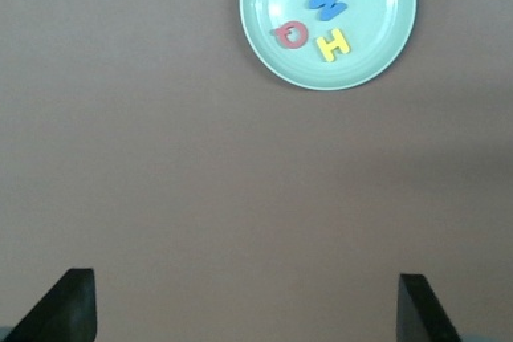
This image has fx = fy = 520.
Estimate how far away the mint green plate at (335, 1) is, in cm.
59.1
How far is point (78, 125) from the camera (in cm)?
63.5
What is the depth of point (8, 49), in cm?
62.7
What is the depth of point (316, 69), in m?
0.609
